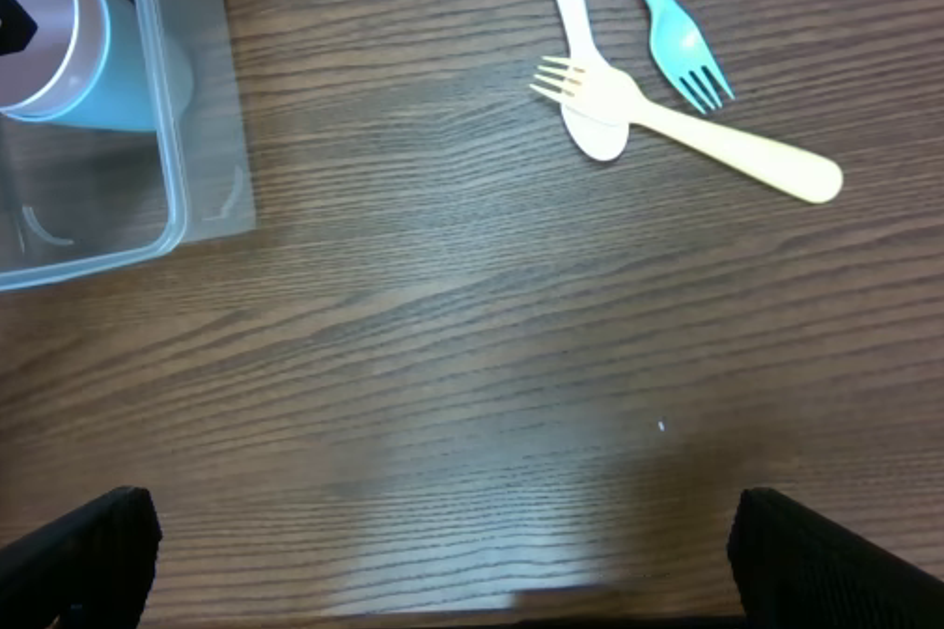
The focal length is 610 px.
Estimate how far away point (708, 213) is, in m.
0.31
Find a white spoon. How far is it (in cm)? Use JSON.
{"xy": [599, 137], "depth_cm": 30.4}
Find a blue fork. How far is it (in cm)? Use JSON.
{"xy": [683, 53], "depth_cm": 29.6}
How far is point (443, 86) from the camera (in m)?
0.33
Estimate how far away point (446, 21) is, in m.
0.32
